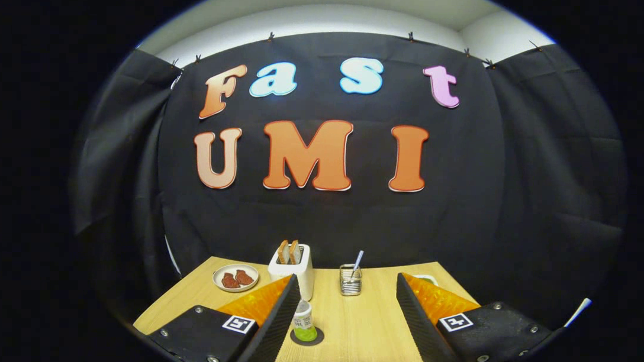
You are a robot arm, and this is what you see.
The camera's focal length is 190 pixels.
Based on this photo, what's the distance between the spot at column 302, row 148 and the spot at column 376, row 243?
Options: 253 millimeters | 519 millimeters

519 millimeters

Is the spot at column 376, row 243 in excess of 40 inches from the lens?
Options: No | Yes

No

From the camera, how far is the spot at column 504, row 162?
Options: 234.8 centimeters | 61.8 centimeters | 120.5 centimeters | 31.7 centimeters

61.8 centimeters

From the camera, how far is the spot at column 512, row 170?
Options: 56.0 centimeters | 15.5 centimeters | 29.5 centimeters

56.0 centimeters

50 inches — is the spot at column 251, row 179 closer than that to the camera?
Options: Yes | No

Yes

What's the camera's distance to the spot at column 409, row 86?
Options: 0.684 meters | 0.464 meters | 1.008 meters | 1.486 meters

0.684 meters

